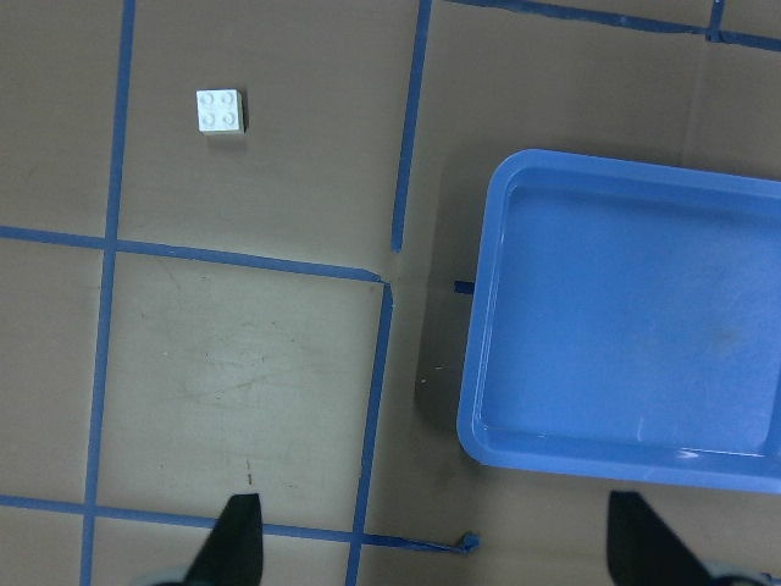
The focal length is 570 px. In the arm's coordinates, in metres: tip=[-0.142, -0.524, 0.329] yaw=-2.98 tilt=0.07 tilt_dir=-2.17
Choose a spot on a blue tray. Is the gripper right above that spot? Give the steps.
Blue tray: at (625, 347)
Going straight down, the gripper lands at: (393, 336)
Error right in the picture ≈ 0.206 m
Error up in the picture ≈ -0.015 m
Picture right, in the arm's axes = (cos(yaw), sin(yaw)) = (cos(-2.98), sin(-2.98)) = (-0.987, -0.161)
Picture up, in the arm's axes = (-sin(yaw), cos(yaw)) = (0.161, -0.987)
Move = error right × picture right + error up × picture up = 0.206 × (-0.987, -0.161) + (-0.015) × (0.161, -0.987) = (-0.206, -0.018) m
Target = tip + move = (-0.142, -0.524) + (-0.206, -0.018) = (-0.348, -0.542) m
Distance to move = √((-0.206)² + (-0.018)²) = 0.207 m
Lined up (within 0.02 m)? 0.207 ≥ 0.02, so no
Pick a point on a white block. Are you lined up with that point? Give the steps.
White block: at (221, 112)
Going straight down, the gripper lands at: (393, 336)
Error right in the picture ≈ -0.137 m
Error up in the picture ≈ 0.191 m
Picture right, in the arm's axes = (cos(yaw), sin(yaw)) = (cos(-2.98), sin(-2.98)) = (-0.987, -0.161)
Picture up, in the arm's axes = (-sin(yaw), cos(yaw)) = (0.161, -0.987)
Move = error right × picture right + error up × picture up = -0.137 × (-0.987, -0.161) + 0.191 × (0.161, -0.987) = (0.166, -0.166) m
Target = tip + move = (-0.142, -0.524) + (0.166, -0.166) = (0.024, -0.690) m
Distance to move = √(0.166² + (-0.166)²) = 0.235 m
Lined up (within 0.02 m)? 0.235 ≥ 0.02, so no
